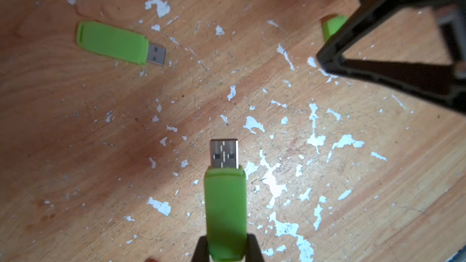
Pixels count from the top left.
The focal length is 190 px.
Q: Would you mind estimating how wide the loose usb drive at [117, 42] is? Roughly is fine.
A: 0.02 meters.
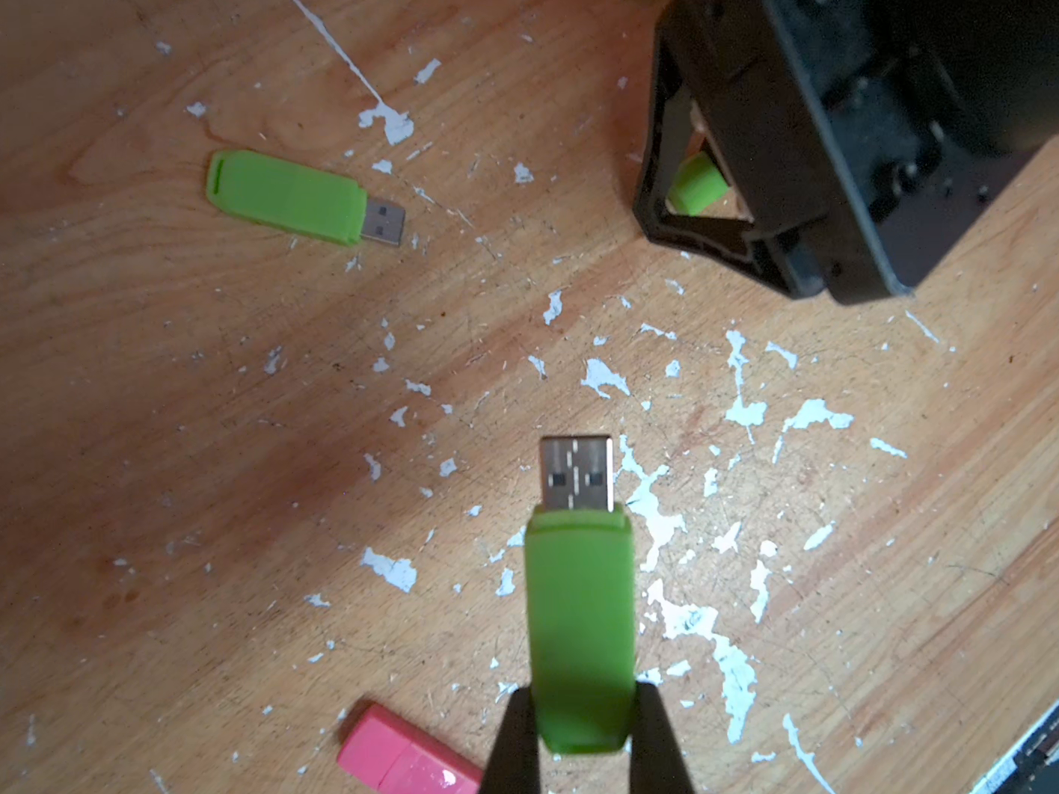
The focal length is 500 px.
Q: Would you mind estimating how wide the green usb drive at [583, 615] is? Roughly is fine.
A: 0.02 meters.
